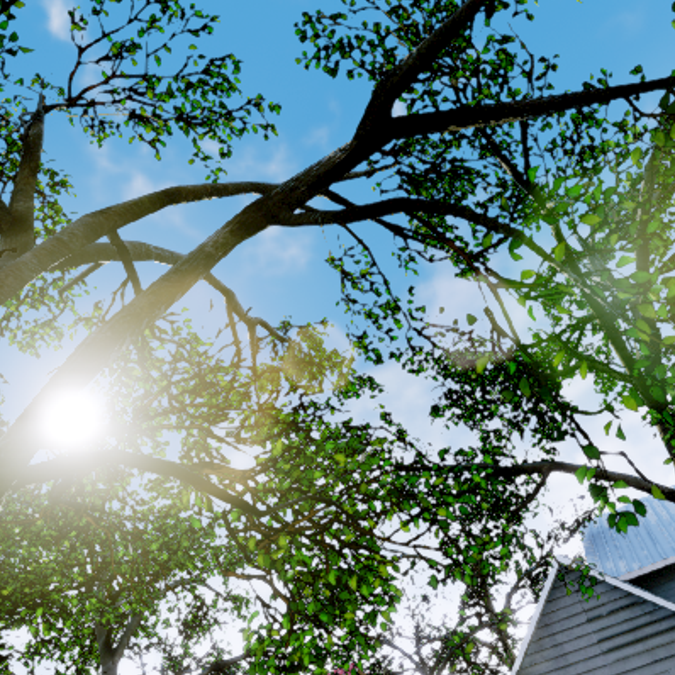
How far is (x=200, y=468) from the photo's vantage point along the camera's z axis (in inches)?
193

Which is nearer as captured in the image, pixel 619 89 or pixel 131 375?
pixel 619 89

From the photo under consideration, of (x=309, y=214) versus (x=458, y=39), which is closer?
(x=309, y=214)

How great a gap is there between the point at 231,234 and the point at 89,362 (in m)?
1.25

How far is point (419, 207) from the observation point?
3.16 meters

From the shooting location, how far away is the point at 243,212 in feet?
12.4

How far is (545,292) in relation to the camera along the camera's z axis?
3.57 metres

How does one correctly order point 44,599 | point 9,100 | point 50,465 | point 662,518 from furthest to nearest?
point 662,518
point 44,599
point 9,100
point 50,465

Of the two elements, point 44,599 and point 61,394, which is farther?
point 44,599

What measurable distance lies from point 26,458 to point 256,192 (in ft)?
17.3

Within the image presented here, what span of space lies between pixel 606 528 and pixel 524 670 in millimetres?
12644

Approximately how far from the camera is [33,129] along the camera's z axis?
7.57 meters

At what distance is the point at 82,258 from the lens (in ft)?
23.3

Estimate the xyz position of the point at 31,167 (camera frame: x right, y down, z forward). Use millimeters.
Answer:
(-3799, -2148, 7236)

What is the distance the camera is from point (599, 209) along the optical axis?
4.25 meters

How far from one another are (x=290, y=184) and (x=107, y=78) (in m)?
6.68

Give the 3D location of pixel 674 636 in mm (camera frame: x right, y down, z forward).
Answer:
(8207, 7263, 12412)

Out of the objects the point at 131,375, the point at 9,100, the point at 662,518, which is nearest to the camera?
the point at 131,375

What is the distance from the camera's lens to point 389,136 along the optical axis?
3560mm

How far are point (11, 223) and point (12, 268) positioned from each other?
1.68 meters

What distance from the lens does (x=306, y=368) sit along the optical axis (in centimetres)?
1522

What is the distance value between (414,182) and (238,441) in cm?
706

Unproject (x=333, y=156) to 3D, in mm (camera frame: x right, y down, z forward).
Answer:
(-11, -1208, 3649)
